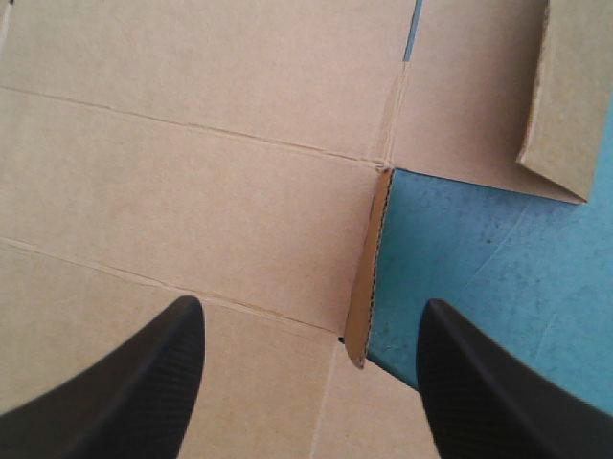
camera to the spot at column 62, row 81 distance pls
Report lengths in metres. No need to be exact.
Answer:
The spot at column 62, row 81 sits about 0.32 m away.
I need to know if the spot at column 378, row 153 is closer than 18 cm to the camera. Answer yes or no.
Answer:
no
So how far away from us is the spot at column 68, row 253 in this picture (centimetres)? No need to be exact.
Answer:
I'd say 31 cm.
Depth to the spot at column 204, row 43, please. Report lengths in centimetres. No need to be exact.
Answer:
Depth: 30 cm.
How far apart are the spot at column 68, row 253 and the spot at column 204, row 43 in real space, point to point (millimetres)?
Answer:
The distance is about 163 mm.
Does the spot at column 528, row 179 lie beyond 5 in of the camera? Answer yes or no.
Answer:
yes
